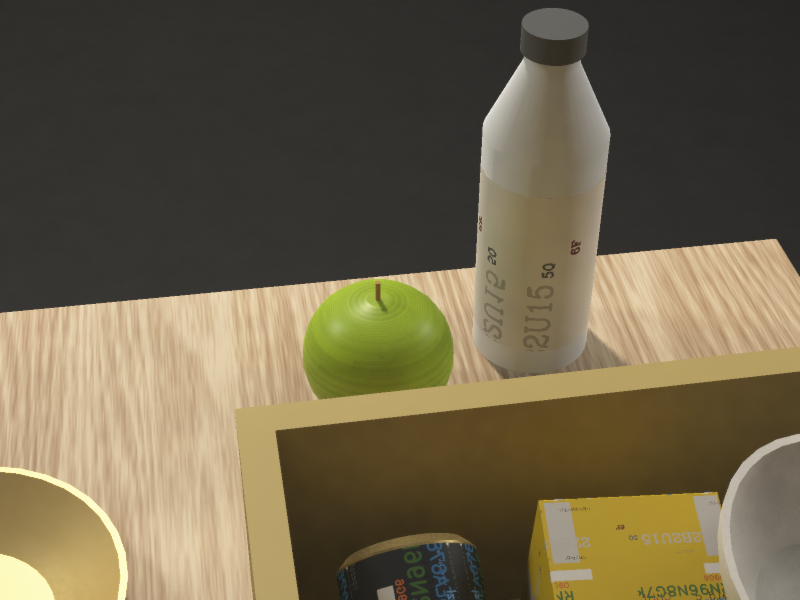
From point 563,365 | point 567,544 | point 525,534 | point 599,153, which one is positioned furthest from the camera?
point 563,365

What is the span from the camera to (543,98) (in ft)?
2.088

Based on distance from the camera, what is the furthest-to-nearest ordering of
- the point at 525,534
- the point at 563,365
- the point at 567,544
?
1. the point at 563,365
2. the point at 525,534
3. the point at 567,544

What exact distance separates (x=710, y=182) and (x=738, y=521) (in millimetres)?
1511

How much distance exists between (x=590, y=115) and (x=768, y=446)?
0.210m

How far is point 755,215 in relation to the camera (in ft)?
6.193

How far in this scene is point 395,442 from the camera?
535 millimetres

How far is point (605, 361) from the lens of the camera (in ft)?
2.400

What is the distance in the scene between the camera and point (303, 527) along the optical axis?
55.7cm

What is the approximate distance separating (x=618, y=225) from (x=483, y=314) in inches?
46.48

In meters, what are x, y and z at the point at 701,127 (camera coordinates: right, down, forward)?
(0.441, -0.252, 2.057)

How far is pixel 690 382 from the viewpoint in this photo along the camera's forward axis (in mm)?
542

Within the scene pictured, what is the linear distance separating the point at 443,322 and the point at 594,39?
5.473 ft

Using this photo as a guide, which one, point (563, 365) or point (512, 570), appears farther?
point (563, 365)

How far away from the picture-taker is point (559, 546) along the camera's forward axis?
1.609 feet

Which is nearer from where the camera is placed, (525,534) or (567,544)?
(567,544)

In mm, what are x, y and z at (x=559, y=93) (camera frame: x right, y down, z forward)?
(72, -93, 636)

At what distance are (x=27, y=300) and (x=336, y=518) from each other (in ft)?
4.148

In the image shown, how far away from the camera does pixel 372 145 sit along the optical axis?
201.5 centimetres

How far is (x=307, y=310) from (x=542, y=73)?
0.666ft

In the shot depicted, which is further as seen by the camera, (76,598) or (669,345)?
(669,345)

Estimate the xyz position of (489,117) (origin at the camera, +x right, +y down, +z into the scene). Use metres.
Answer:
(0.042, -0.086, 0.663)

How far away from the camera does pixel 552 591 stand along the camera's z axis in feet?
1.578
